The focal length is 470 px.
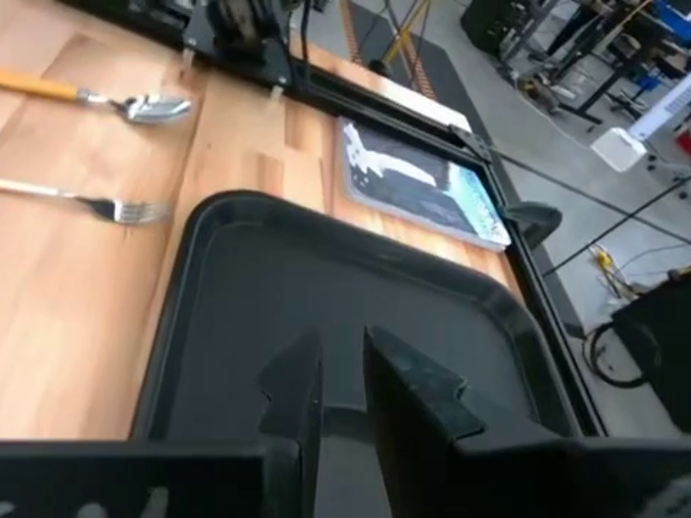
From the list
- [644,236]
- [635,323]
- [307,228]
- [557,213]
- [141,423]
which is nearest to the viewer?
[141,423]

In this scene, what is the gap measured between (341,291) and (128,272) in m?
0.176

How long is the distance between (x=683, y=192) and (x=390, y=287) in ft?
17.435

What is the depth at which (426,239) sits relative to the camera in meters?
0.516

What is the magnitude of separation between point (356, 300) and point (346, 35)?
2971 mm

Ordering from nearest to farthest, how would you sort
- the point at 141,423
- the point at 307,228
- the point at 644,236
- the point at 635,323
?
the point at 141,423, the point at 307,228, the point at 635,323, the point at 644,236

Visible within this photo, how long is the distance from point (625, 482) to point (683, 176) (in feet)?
19.437

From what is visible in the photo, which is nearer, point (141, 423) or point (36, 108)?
point (141, 423)

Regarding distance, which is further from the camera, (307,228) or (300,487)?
(307,228)

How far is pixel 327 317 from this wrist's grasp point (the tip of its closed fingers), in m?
0.271

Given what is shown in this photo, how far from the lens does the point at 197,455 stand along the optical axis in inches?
1.32

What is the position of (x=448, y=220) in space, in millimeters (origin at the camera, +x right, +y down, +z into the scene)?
(118, -44, 552)

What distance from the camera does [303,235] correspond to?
0.419 m

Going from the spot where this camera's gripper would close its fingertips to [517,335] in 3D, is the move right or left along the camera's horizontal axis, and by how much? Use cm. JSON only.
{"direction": "right", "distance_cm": 16.9}

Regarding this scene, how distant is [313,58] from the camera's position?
0.650 metres

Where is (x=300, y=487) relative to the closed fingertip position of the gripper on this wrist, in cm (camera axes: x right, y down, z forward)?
(-0.7, 1.1, -4.9)

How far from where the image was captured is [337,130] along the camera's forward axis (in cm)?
57.4

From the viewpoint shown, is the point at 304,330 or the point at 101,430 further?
the point at 304,330

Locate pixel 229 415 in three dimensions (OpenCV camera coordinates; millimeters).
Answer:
(-73, 98, 284)

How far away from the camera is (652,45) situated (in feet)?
13.142

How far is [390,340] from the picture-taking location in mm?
95

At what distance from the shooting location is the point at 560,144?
3864mm

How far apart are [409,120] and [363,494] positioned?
1.691ft

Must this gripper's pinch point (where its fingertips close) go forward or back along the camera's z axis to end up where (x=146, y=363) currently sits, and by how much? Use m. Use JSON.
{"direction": "forward", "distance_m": 0.168}

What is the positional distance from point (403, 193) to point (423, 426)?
492mm

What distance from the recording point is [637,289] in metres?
2.823

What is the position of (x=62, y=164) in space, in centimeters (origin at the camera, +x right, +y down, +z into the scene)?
(-21.8, -7.3, 33.9)
